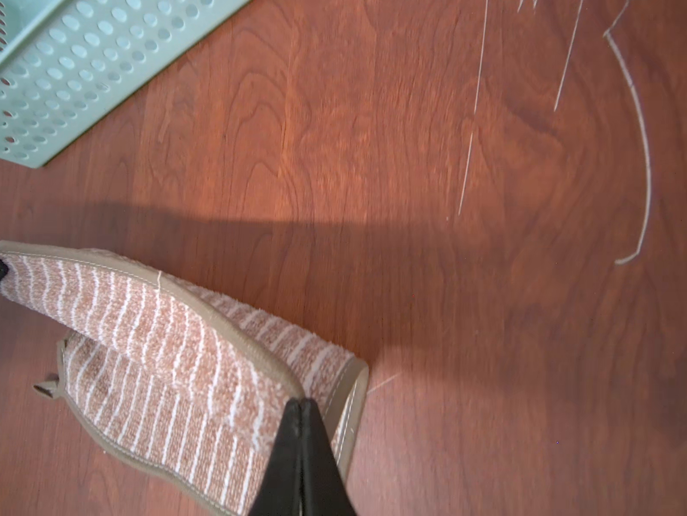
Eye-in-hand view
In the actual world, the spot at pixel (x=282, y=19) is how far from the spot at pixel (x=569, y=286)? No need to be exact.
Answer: Estimated: 26 centimetres.
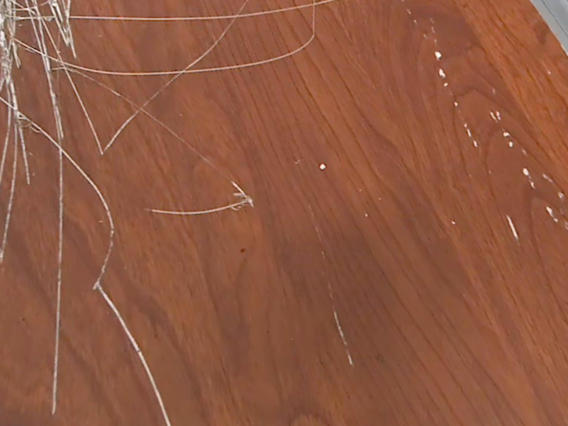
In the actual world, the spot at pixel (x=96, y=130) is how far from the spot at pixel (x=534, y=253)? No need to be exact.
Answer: Estimated: 21 centimetres.
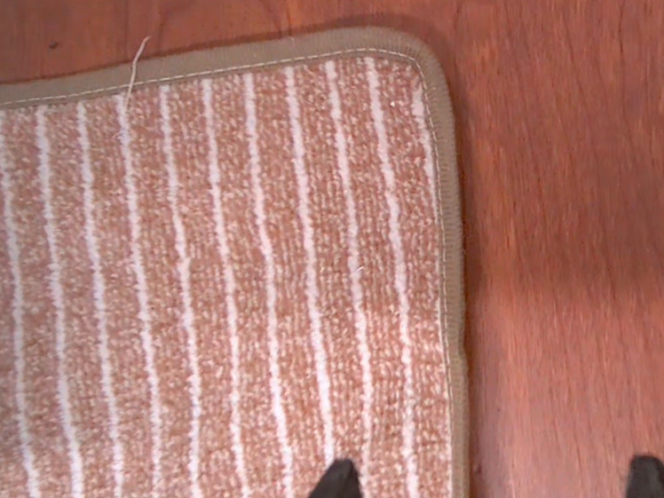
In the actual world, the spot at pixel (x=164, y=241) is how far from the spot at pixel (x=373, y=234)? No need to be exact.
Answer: Estimated: 7 centimetres.
